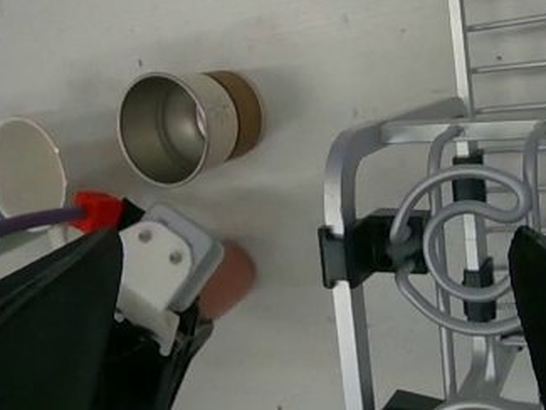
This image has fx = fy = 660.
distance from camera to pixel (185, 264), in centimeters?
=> 33.0
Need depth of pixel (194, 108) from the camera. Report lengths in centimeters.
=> 50.1
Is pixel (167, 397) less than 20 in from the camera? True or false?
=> True.
